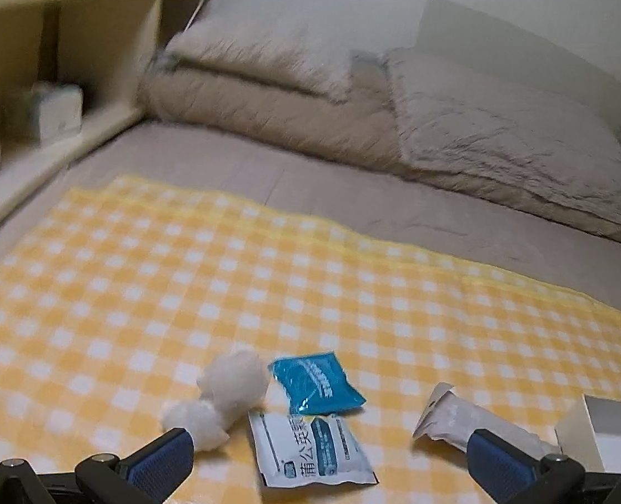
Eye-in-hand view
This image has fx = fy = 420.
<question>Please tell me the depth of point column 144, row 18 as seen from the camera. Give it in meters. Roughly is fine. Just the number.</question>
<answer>0.70</answer>
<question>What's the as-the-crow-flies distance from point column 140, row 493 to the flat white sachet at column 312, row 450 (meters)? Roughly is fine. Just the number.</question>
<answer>0.21</answer>
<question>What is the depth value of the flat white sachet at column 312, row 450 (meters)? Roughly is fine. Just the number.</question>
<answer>0.26</answer>
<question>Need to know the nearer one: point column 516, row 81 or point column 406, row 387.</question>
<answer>point column 406, row 387</answer>
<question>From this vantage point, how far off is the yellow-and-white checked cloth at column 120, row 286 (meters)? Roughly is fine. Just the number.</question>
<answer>0.37</answer>
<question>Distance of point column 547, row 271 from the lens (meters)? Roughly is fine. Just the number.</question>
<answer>0.60</answer>
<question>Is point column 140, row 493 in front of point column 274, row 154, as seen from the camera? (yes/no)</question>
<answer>yes</answer>
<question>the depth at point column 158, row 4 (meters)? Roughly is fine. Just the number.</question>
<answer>0.69</answer>
